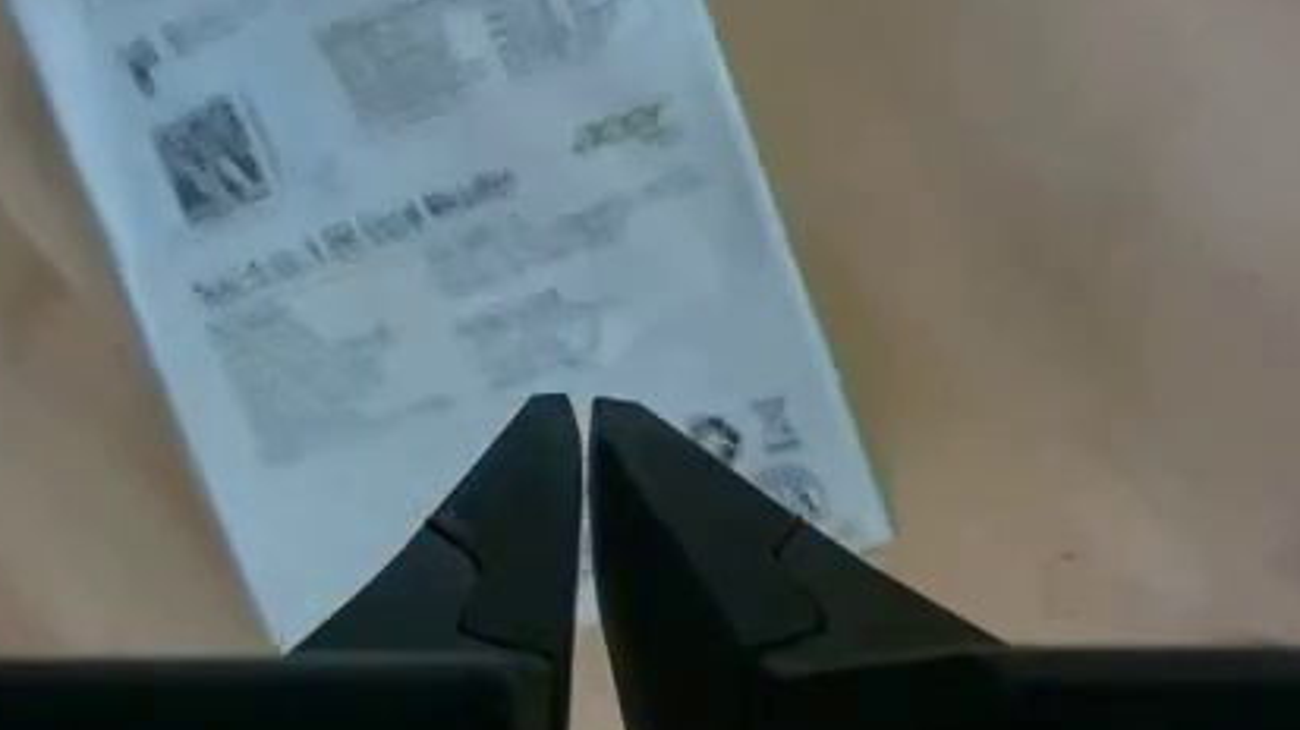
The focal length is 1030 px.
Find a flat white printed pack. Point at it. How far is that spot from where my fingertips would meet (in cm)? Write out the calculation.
Where the fingertips would meet: pixel (605, 456), depth ≈ 10.9 cm
Flat white printed pack: pixel (429, 124), depth ≈ 12.6 cm
Forward = object depth - fingertip depth = 12.6 - 10.9 = 1.7 cm
Right of the fingertips ≈ -2.0 cm
Down from the fingertips ≈ -3.8 cm
Total distance = √(forward² + right² + down²) = √(1.7² + (-2.0)² + (-3.8)²) = 4.6 cm
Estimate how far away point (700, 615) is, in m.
0.067
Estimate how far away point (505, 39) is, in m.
0.122
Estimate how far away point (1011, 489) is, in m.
0.134
